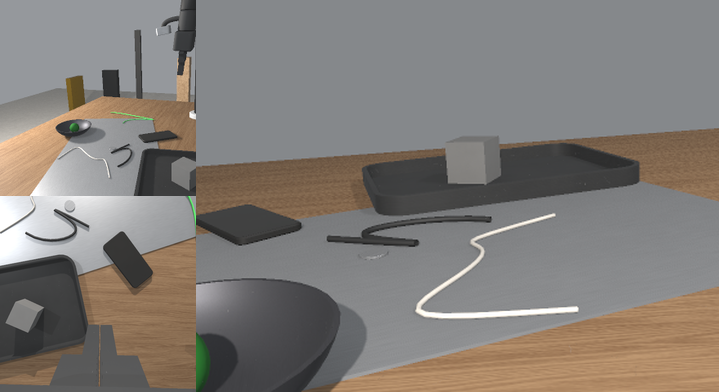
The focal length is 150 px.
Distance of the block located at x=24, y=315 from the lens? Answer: Around 0.327 metres
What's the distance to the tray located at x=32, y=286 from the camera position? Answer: Around 0.373 metres
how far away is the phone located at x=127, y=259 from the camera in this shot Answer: Around 0.385 metres
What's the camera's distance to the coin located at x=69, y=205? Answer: Around 0.364 metres
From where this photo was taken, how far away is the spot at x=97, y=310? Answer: Around 0.401 metres
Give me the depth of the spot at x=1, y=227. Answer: Around 0.356 metres
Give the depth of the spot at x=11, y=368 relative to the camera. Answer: Around 0.394 metres
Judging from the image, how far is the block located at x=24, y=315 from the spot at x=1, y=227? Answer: Around 0.222 metres
